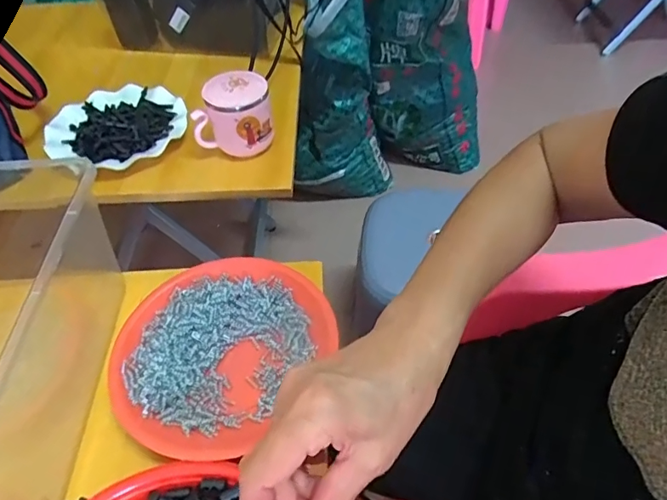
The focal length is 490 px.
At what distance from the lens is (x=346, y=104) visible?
1.033 m

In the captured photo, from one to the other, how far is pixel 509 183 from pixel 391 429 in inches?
8.28

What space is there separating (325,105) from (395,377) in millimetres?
904

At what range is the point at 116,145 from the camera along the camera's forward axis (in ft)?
2.044

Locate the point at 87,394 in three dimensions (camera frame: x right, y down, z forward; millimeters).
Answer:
(-222, 130, 443)

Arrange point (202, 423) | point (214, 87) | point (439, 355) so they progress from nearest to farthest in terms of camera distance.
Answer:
point (439, 355) → point (202, 423) → point (214, 87)

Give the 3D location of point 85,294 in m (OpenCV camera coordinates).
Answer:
(-0.246, 0.044, 0.486)

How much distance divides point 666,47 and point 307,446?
2.220 metres

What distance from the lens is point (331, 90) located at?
104.9cm

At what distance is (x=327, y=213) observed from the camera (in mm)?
1283

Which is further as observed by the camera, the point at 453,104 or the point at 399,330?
the point at 453,104

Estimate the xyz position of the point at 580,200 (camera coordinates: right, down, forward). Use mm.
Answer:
(180, -36, 357)

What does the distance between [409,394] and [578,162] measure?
21.4cm

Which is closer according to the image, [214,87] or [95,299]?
[95,299]

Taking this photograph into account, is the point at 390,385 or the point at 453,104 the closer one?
the point at 390,385

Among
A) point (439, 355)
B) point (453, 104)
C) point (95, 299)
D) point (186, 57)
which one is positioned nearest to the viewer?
point (439, 355)

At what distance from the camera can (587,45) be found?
5.643 ft

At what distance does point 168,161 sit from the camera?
624mm

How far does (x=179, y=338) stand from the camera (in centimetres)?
44.3

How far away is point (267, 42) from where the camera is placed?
2.546ft

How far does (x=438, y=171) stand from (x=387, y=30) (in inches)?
17.18

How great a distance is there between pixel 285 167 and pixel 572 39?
1.667 m

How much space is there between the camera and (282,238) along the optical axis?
1.166 meters
